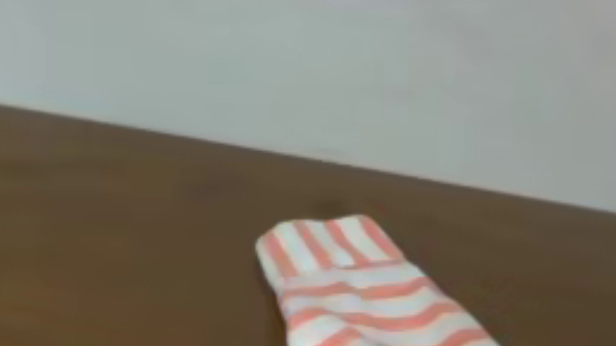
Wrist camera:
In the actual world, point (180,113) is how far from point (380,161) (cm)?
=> 16.6 cm
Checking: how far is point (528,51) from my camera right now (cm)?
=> 61.6 cm
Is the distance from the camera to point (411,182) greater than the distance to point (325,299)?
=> yes
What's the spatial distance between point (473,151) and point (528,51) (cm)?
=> 8.6 cm
